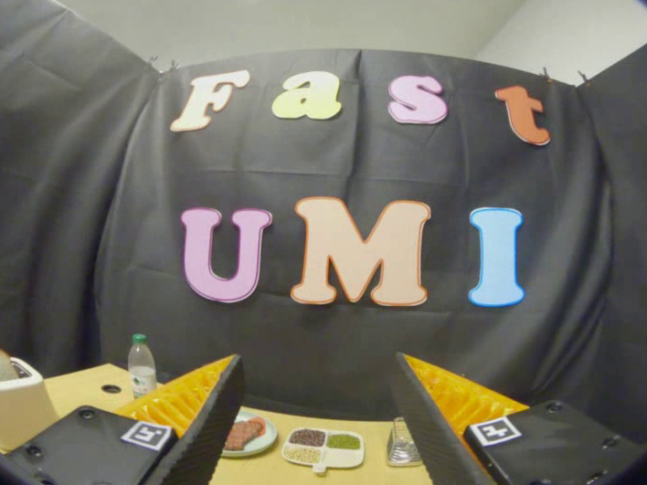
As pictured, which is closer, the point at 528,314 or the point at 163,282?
the point at 528,314

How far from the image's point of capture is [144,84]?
1.032 m

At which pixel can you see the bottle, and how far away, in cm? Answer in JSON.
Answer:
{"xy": [142, 366], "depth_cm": 52.2}

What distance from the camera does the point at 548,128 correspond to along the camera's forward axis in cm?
77.3

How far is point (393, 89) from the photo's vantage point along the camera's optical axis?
0.873 m

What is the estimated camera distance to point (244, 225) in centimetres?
81.1

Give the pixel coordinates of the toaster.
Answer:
[2,405]

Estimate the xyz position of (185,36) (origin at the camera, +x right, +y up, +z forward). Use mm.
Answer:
(-1022, 1738, 1507)

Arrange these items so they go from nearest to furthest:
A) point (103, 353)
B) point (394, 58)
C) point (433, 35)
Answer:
point (103, 353)
point (394, 58)
point (433, 35)

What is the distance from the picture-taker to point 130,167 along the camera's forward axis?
0.938 metres

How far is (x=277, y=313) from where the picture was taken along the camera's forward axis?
0.760 m

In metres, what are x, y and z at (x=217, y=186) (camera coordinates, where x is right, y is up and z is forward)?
(-0.326, 0.196, 0.865)

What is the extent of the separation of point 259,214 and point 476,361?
74.9 centimetres

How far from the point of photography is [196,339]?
0.779 meters

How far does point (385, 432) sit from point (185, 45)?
270.8 centimetres

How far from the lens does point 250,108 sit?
931 millimetres

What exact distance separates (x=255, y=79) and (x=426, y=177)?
77.6 centimetres

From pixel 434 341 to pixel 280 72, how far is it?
1162 mm

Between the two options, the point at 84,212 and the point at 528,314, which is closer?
the point at 528,314
